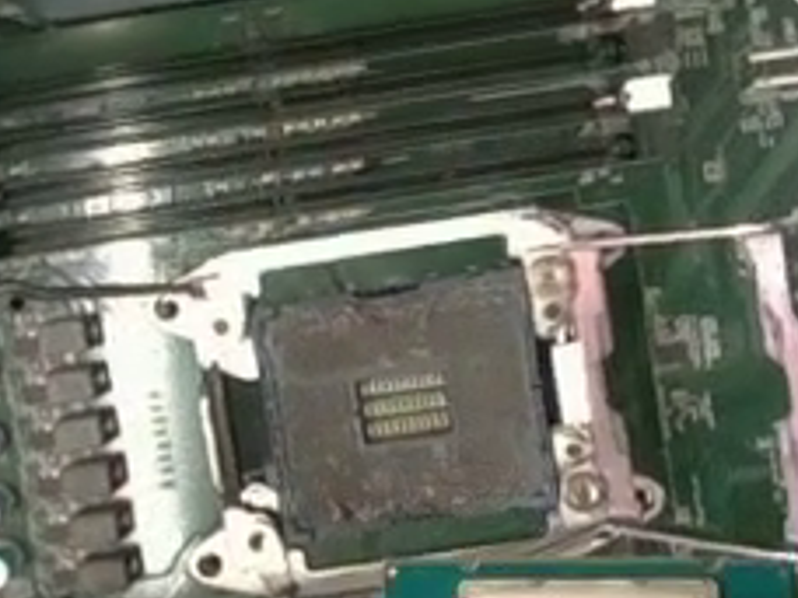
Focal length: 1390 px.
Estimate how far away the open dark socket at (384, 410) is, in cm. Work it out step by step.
Actual span ≈ 6.0 cm
Opposite edges: (267, 421), (546, 396)
Span in the image = √((546 − 267)² + (421 − 396)²) = 280 px
Distance = focal length × actual span / span in the image = 1390 × 6.0 / 280 = 29.8 cm
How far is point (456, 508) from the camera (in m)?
0.298
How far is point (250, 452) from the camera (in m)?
0.299
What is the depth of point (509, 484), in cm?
29.8
